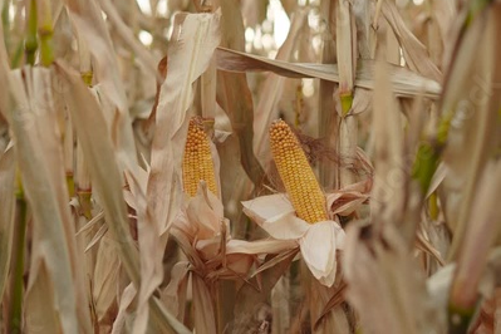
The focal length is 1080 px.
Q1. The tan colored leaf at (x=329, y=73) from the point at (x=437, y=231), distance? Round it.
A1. 43 cm

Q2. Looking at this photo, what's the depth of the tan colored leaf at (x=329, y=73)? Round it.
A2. 163 cm

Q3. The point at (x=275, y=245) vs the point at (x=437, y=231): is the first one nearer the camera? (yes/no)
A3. Yes

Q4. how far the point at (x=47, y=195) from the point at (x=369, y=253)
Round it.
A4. 39 cm

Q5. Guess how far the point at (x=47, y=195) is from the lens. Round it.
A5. 122 cm

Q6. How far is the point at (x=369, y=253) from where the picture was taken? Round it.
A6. 101 cm

